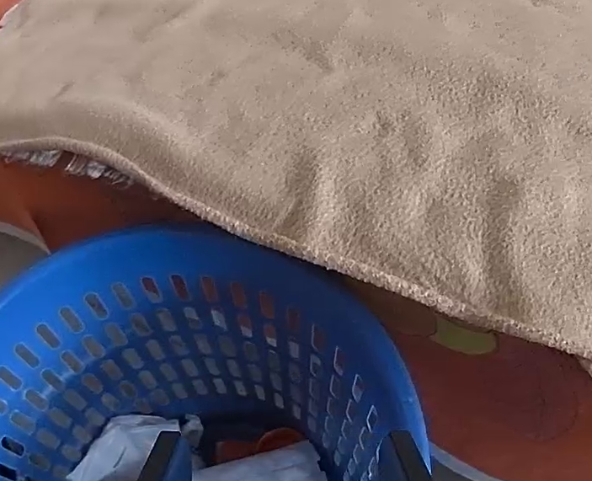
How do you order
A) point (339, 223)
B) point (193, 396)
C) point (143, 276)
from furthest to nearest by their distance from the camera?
point (193, 396) → point (143, 276) → point (339, 223)

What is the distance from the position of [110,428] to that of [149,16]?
0.922ft

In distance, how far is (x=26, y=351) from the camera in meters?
0.261

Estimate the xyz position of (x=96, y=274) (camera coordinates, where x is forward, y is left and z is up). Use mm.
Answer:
(264, 107, -16)

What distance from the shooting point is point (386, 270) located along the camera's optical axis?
17.6 cm

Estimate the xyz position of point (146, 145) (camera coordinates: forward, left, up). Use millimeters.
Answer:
(210, 63, 41)

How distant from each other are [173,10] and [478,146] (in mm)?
194

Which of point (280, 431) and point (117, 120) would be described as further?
point (280, 431)

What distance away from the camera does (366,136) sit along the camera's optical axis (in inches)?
8.29

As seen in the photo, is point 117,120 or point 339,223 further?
point 117,120

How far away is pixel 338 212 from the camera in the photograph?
7.41 inches

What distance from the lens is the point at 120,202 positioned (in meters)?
0.275

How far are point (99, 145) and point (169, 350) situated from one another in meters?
0.163

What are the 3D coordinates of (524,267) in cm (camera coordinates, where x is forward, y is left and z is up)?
(16.9, -8.0, -0.8)

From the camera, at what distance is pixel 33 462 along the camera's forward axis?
0.278 meters

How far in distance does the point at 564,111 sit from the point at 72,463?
0.373 meters

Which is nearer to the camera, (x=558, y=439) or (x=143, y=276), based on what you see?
(x=558, y=439)

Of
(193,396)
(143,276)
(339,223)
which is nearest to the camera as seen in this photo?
(339,223)

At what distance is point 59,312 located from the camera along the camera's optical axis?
10.52 inches

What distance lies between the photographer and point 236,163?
202 millimetres

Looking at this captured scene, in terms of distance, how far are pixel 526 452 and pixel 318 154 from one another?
18.8 centimetres

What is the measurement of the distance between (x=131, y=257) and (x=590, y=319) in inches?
8.54

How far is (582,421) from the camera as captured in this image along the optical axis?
192mm
